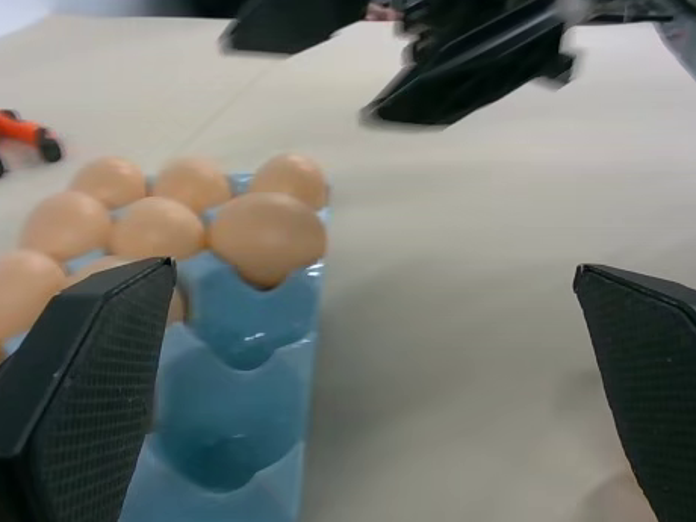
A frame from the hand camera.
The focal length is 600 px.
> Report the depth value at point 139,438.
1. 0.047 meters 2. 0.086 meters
2
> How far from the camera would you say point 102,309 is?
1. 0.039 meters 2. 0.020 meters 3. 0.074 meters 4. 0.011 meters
3
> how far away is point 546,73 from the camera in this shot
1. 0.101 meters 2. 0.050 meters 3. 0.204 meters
3
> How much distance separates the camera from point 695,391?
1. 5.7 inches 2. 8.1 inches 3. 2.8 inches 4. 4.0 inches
3
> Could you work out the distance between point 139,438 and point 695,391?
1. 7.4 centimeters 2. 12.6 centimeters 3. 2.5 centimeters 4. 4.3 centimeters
1
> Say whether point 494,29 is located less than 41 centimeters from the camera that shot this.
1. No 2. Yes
2
